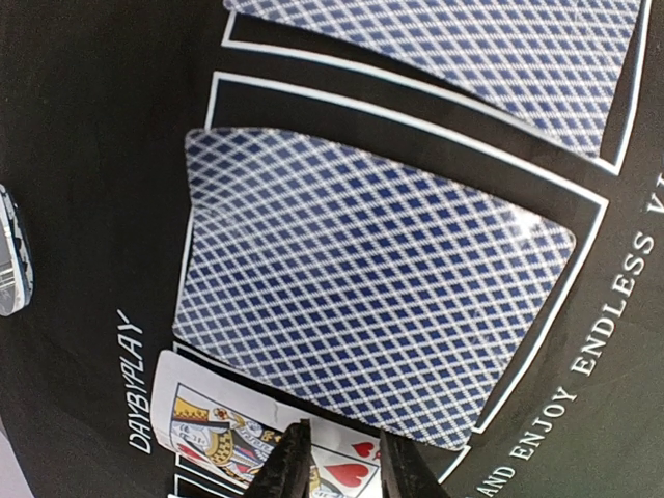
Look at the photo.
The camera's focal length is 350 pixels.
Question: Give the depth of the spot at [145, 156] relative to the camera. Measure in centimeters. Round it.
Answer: It's about 8 centimeters away.

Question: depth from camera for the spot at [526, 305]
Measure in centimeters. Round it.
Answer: 7 centimeters.

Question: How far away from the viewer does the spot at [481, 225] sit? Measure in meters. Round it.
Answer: Looks like 0.07 meters.

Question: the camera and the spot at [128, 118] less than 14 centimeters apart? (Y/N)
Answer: Y

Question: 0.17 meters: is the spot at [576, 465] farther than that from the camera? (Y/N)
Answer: N

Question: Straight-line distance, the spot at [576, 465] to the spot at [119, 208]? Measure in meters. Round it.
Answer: That's roughly 0.16 meters.

